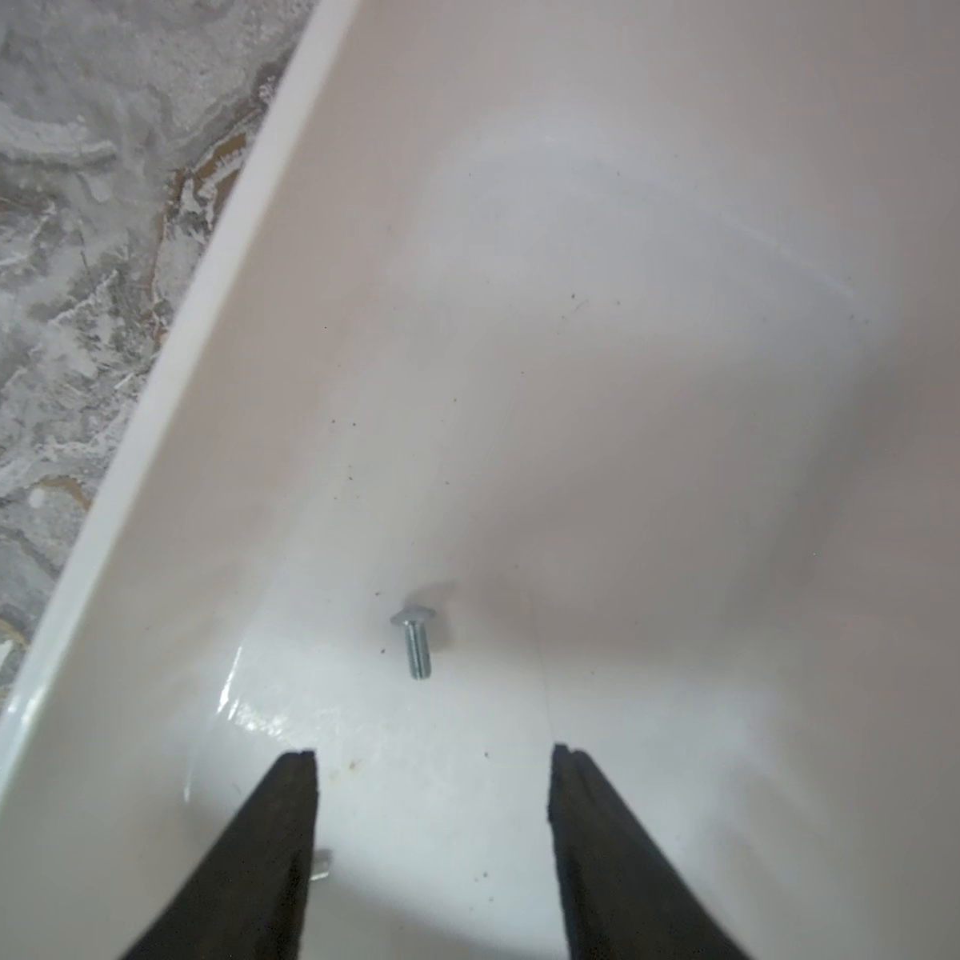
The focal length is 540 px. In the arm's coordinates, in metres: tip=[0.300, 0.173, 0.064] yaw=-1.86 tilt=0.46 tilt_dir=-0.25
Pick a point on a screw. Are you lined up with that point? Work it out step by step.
Screw: pixel (413, 618)
Where the gripper would land: (444, 667)
Error right in the image ~ -0.009 m
Error up in the image ~ 0.013 m
Image right, in the arm's axes = (cos(yaw), sin(yaw)) = (cos(-1.86), sin(-1.86)) = (-0.285, -0.958)
Image up, in the arm's axes = (-sin(yaw), cos(yaw)) = (0.958, -0.285)
Move = error right * image right + error up * image up = -0.009 * (-0.285, -0.958) + 0.013 * (0.958, -0.285) = (0.015, 0.005) m
Target = tip + move = (0.300, 0.173) + (0.015, 0.005) = (0.315, 0.178) m
Length of the move = sqrt(0.015**2 + 0.005**2) = 0.016 m
Lined up (within 0.02 m)? 0.016 < 0.02, so yes
